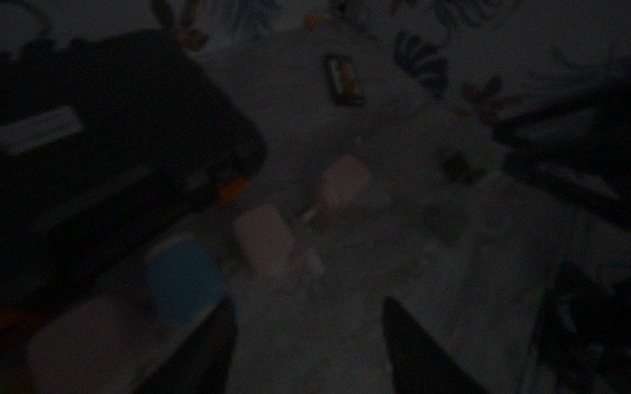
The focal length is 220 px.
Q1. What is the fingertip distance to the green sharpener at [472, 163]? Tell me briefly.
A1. roughly 43.8 cm

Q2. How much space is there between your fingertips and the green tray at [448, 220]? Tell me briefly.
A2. About 39.4 cm.

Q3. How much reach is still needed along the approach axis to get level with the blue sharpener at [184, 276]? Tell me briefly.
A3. Estimated 8.1 cm.

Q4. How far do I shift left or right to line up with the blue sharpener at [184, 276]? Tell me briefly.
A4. 11.4 cm left, more or less.

